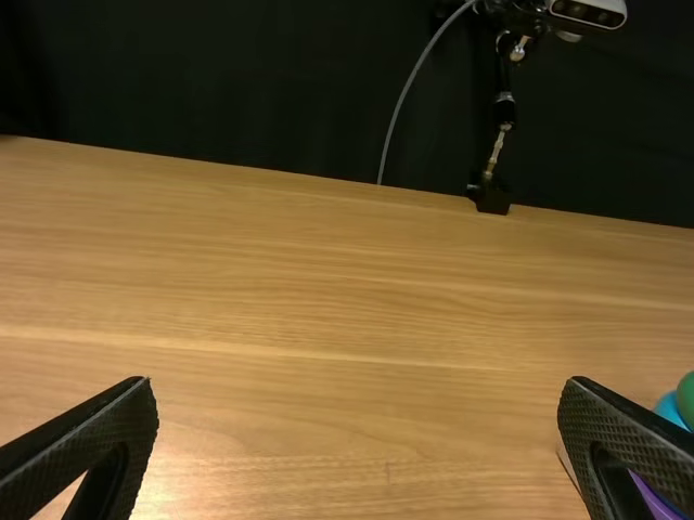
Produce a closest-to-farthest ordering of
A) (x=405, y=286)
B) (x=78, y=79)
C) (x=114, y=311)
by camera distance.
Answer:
(x=114, y=311)
(x=405, y=286)
(x=78, y=79)

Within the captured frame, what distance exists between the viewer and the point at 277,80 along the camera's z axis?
24.52 inches

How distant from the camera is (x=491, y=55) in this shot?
2.017 feet

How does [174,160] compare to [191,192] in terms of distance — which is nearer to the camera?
[191,192]

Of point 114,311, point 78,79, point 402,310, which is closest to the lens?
point 114,311

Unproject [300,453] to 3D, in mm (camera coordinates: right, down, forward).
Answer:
(-29, 114, 245)

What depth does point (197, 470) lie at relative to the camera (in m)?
0.226

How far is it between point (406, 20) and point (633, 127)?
1.377ft

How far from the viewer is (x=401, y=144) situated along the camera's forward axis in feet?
2.225

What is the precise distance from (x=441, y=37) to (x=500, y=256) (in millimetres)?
333

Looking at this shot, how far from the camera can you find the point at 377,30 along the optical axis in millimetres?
593

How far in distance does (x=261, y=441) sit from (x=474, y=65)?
0.590 meters

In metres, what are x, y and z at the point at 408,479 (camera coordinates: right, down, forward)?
(0.033, 0.128, 0.243)

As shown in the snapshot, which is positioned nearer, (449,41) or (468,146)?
(449,41)

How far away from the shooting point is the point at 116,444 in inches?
2.66

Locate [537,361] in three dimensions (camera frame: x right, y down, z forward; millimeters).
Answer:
(155, 86, 349)

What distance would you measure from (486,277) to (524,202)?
14.59 inches

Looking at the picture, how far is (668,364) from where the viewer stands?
37.6 cm

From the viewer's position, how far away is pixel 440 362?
0.330m

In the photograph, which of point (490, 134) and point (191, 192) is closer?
point (191, 192)

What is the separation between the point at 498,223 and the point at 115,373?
1.586 ft

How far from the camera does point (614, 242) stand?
0.592 m

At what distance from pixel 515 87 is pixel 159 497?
2.270 ft
